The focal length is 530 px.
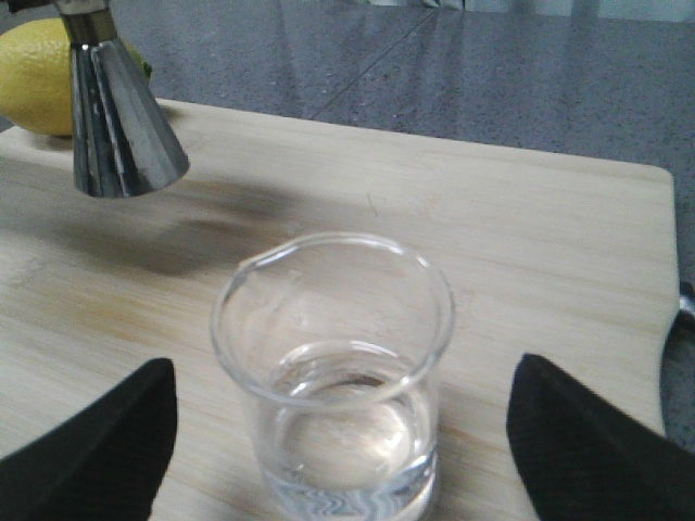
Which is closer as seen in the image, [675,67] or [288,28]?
[675,67]

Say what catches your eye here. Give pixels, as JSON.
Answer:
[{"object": "clear glass beaker", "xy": [338, 370]}]

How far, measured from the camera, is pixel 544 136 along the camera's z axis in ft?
1.075

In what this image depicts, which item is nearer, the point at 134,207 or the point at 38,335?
the point at 38,335

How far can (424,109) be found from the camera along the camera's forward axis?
37.0 centimetres

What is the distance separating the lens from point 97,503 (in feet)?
0.267

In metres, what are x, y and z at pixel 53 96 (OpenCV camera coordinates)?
(-0.157, -0.081, 0.282)

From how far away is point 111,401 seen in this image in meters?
0.093

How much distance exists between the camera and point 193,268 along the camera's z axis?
21.3cm

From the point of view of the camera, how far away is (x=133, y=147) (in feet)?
0.628

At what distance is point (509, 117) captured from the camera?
35.2 cm

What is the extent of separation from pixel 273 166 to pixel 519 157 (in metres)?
0.127

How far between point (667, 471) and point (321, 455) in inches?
3.58

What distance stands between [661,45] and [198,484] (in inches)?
19.34

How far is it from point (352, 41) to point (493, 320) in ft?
1.286

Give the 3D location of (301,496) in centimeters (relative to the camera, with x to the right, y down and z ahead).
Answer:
(-1.3, 6.2, 13.5)

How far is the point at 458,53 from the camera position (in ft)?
1.510
